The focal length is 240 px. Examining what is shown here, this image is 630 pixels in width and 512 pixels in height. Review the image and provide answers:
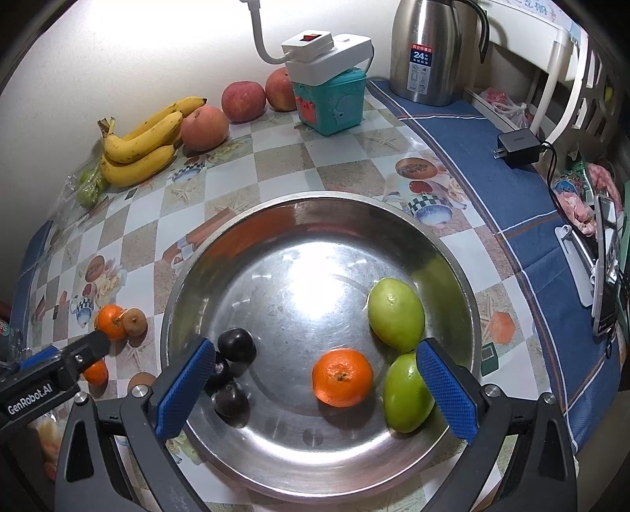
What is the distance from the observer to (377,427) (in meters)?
0.144

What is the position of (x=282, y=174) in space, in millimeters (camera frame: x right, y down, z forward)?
(-36, -108, 254)

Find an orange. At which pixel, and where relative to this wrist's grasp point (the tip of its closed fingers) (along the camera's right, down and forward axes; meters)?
(343, 377), offset (0.016, 0.027, 0.004)

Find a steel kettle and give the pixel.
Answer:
(427, 51)

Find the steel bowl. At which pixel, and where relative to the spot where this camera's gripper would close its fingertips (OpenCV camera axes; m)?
(315, 196), offset (0.000, -0.099, 0.066)

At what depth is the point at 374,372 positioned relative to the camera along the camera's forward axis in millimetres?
163

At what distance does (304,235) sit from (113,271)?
248 millimetres

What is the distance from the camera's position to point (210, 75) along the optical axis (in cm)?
29.1

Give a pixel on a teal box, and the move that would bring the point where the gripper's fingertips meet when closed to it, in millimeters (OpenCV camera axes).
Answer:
(329,102), offset (17, -236, 107)

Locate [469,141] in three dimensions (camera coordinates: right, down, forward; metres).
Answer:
(0.233, -0.193, 0.267)

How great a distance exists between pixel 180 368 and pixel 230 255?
0.432ft

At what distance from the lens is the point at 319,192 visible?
196 millimetres

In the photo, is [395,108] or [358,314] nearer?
[358,314]

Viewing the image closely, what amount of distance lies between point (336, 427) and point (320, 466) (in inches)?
1.29

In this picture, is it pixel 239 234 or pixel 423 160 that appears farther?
pixel 423 160

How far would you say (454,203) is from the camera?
0.715 feet

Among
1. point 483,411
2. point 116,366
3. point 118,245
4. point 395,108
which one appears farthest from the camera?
point 395,108

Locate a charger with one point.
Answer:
(518, 146)

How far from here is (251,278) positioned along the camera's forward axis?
0.204 m

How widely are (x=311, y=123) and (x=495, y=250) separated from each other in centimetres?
27.2

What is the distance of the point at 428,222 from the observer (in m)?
0.211

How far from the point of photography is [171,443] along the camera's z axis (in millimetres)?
145
